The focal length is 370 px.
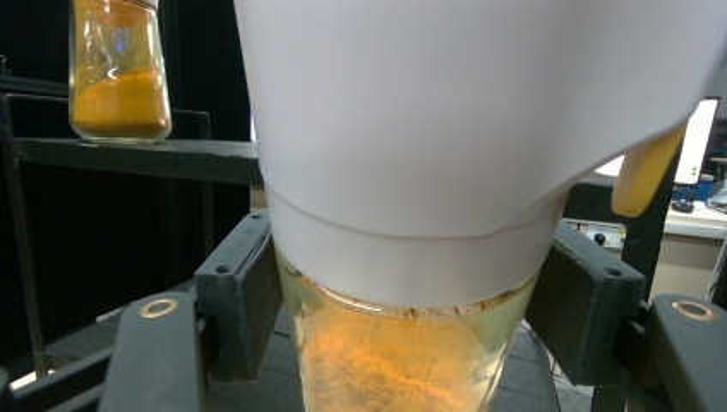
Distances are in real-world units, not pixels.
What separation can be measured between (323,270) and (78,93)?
10.80 inches

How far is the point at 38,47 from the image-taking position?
104.2cm

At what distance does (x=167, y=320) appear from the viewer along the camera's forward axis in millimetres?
64

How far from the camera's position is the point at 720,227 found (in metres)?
1.272

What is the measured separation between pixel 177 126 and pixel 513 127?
5.028 ft

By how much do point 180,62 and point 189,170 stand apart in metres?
1.365

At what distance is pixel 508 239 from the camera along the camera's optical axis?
0.190ft

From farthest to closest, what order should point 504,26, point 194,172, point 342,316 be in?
point 194,172 > point 342,316 > point 504,26

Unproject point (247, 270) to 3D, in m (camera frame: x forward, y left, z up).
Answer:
(0.073, 0.023, -0.012)

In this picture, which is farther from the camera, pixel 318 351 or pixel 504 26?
pixel 318 351

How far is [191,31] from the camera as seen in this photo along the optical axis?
1335 mm

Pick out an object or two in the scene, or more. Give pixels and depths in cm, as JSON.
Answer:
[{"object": "jar", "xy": [444, 258], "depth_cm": 5.7}]

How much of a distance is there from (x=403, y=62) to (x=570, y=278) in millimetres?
62

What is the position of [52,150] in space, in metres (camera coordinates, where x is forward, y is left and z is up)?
(0.238, 0.200, 0.037)

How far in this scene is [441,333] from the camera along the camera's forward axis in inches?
2.56

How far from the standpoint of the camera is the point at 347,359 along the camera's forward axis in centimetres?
7.2

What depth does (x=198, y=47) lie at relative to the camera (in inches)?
53.25

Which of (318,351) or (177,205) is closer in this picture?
(318,351)
